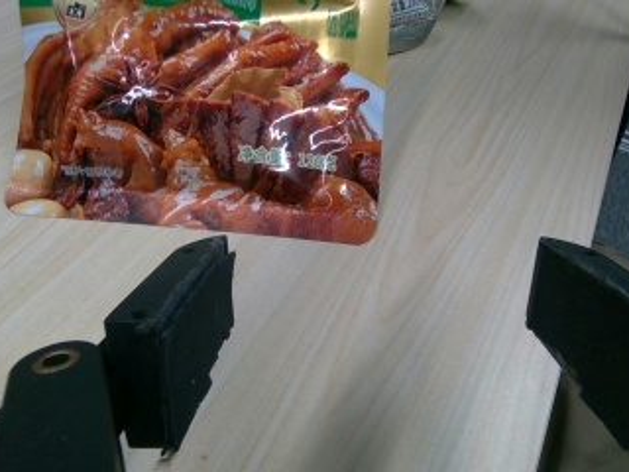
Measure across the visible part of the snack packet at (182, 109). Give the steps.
Real size ~ 16.0 cm
Endpoints: (25, 98), (381, 123)
Size in pixels = sqrt((381 - 25)**2 + (123 - 98)**2) = 357 px
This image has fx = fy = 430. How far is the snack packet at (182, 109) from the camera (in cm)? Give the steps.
Depth = focal length * real size / size in pixels = 430 * 16.0 / 357 = 19.3 cm
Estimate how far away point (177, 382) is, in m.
0.069
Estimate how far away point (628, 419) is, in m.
0.070
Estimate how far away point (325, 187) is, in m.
0.188
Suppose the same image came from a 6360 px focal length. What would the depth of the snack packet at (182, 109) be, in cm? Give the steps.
Depth = focal length * real size / size in pixels = 6360 * 16.0 / 357 = 285.0 cm
